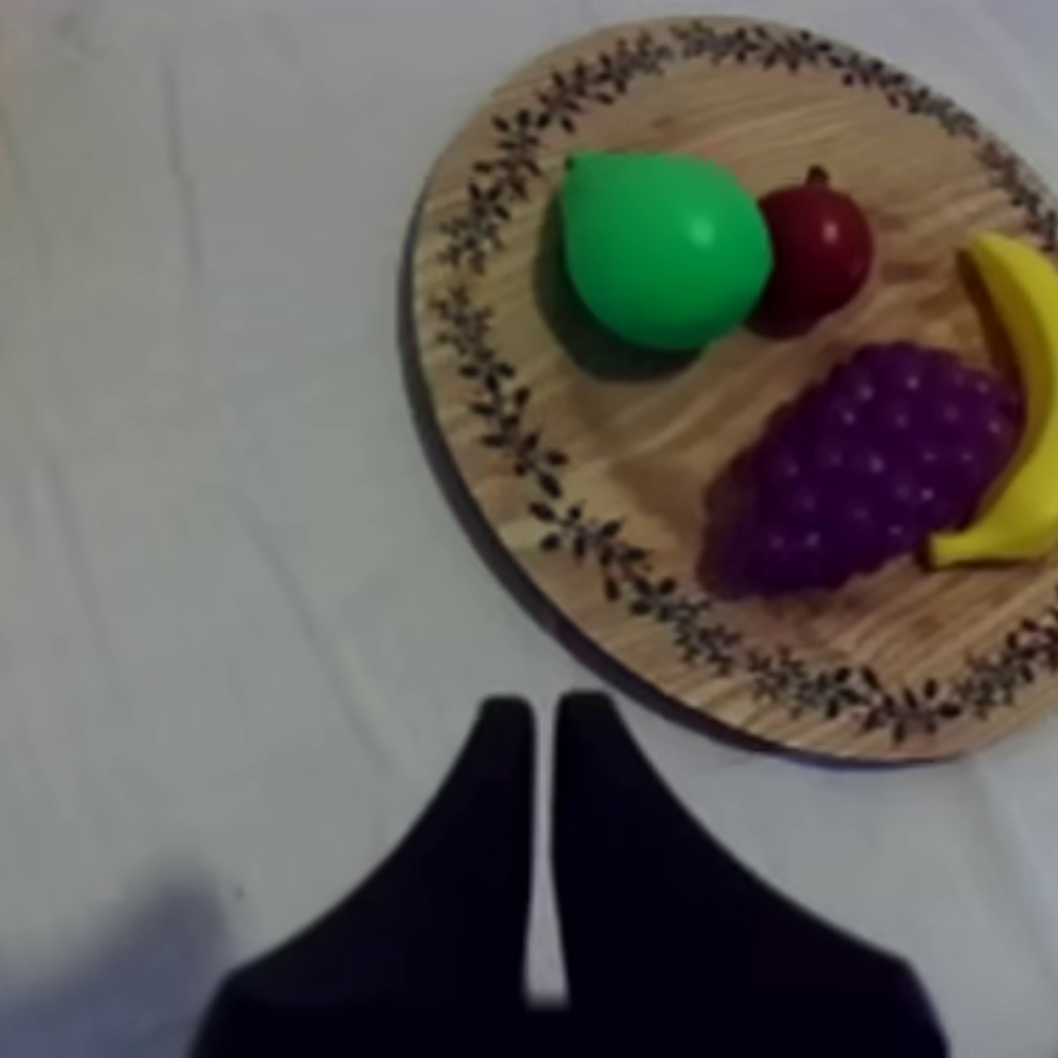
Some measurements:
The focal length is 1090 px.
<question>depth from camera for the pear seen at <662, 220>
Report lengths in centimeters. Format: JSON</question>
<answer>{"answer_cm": 34.8}</answer>
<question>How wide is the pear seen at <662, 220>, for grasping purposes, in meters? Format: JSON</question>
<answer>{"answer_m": 0.070}</answer>
